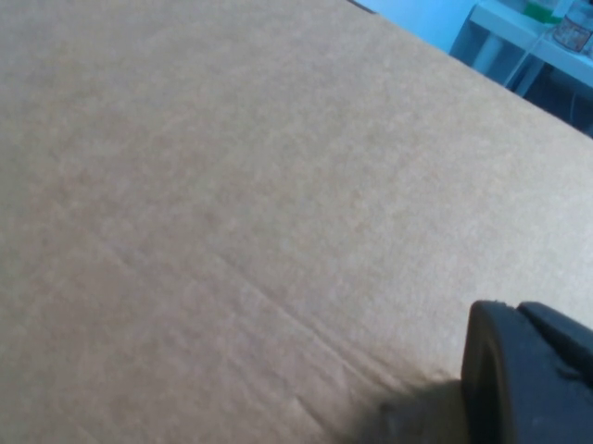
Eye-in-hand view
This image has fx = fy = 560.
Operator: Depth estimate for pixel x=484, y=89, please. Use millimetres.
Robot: 308 millimetres
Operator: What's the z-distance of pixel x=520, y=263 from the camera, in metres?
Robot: 0.223 metres
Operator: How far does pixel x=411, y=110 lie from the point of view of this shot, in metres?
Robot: 0.277 metres
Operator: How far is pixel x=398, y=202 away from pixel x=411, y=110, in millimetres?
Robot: 69 millimetres
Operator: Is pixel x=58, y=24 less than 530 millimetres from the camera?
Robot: yes
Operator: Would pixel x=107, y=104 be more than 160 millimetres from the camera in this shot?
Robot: yes
